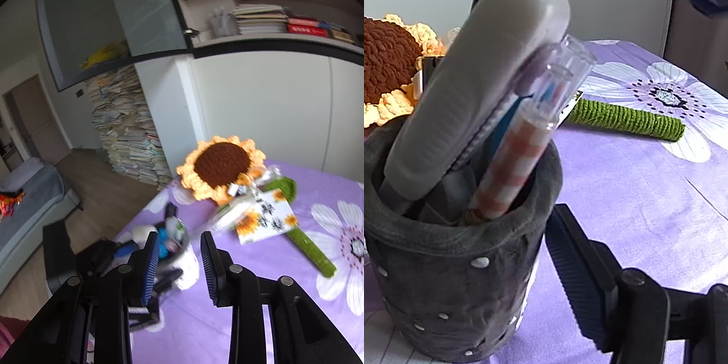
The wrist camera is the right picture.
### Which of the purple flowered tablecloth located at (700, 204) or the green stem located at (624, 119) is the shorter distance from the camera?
purple flowered tablecloth

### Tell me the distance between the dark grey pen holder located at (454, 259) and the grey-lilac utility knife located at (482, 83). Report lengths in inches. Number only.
1.8

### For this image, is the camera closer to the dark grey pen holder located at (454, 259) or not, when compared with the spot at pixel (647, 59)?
Yes.

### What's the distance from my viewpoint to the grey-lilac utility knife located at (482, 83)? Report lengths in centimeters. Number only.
6.7

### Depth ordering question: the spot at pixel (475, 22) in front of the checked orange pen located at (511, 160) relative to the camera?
Yes.

